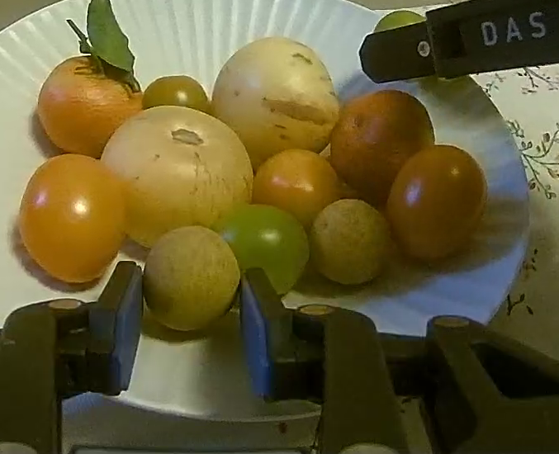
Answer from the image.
depth of the spot at pixel (390,323) (cm) = 17
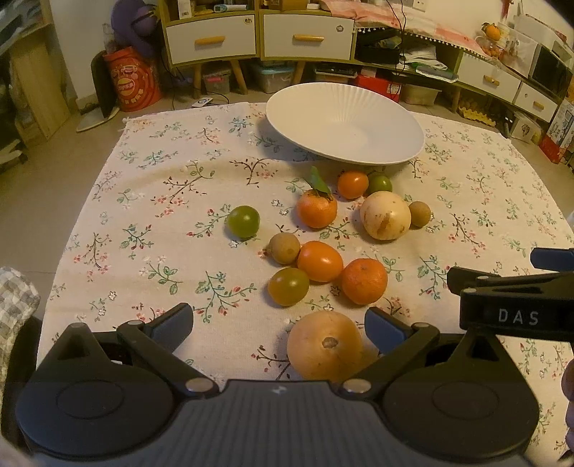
depth of the spot at pixel (75,269) (cm) = 22
